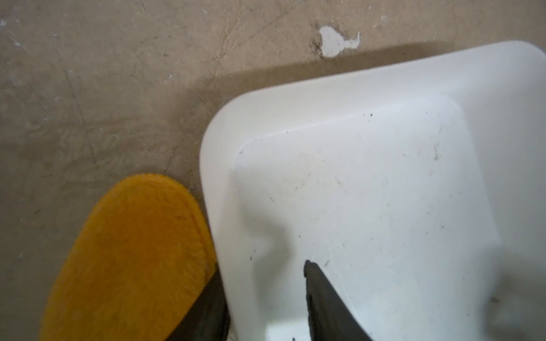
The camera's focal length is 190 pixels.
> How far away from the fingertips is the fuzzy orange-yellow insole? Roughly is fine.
7 centimeters
